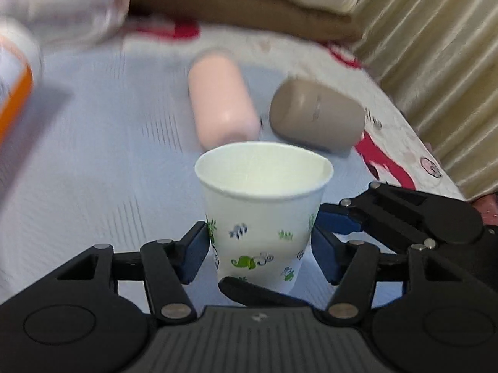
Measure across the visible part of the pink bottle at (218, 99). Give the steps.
Physical span ≈ 5.9 cm
Edges: (190, 105), (248, 93)
Apparent span = √((248 − 190)² + (105 − 93)²) = 59 px
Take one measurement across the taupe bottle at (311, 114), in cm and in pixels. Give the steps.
Physical span ≈ 12.1 cm
Edges: (271, 102), (363, 131)
Apparent span = √((363 − 271)² + (131 − 102)²) = 96 px
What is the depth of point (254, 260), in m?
0.126
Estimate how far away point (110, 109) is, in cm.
25.4
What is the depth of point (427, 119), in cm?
88.3
